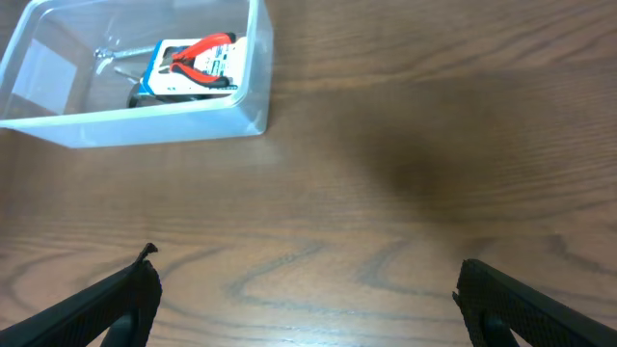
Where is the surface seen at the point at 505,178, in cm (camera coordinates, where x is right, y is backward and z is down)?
(19.7, -30.5, 0.7)

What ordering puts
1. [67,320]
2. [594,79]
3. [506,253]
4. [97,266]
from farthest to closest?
[97,266]
[594,79]
[506,253]
[67,320]

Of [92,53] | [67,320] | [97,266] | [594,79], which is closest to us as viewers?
[67,320]

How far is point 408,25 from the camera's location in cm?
38.5

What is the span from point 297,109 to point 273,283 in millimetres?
201

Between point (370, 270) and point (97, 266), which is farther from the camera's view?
point (97, 266)

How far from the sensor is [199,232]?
35.6cm

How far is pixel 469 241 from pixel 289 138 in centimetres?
21.7

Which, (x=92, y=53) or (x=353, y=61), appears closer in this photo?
(x=353, y=61)

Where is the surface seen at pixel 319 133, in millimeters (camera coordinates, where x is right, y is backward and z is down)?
(16, -364, -45)

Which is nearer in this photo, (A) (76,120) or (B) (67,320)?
(B) (67,320)

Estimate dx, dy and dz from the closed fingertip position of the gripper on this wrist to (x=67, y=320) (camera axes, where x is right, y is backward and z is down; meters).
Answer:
(-0.048, 0.032, -0.005)

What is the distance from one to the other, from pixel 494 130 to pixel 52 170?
55.9cm

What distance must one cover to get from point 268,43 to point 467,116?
9.63 inches

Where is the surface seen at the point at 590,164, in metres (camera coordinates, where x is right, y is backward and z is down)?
(0.270, -0.294, -0.007)

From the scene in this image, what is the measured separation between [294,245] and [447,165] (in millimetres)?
179

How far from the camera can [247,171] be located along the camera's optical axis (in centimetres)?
36.8

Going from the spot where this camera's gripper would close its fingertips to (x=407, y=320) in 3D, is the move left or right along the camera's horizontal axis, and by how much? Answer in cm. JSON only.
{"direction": "right", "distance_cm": 9.3}

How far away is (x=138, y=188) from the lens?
392mm

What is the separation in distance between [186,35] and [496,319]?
49.6 cm

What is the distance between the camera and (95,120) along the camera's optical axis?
1.054ft

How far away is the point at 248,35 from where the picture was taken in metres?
0.302

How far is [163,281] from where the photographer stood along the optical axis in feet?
1.135

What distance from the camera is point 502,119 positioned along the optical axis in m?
0.324

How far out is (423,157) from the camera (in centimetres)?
32.9

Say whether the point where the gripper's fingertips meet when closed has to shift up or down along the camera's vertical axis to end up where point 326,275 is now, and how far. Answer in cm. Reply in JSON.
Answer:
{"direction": "down", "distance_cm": 6.8}

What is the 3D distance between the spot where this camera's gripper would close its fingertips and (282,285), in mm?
238
